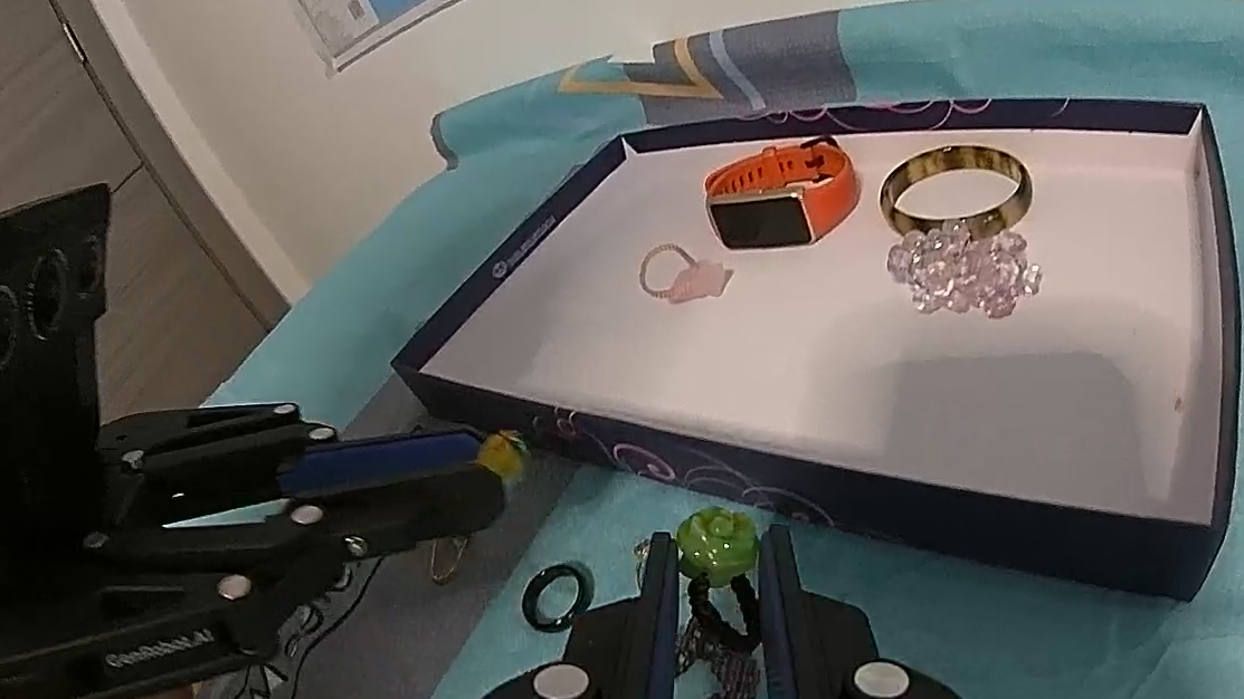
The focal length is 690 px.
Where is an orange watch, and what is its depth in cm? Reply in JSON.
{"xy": [787, 193], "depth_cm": 25.9}
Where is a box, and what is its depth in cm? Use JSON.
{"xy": [1066, 440], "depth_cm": 16.6}
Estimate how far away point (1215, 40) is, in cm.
23.5
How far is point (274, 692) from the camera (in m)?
0.205
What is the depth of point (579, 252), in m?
0.336
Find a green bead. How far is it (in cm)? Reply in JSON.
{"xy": [719, 546], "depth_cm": 12.0}
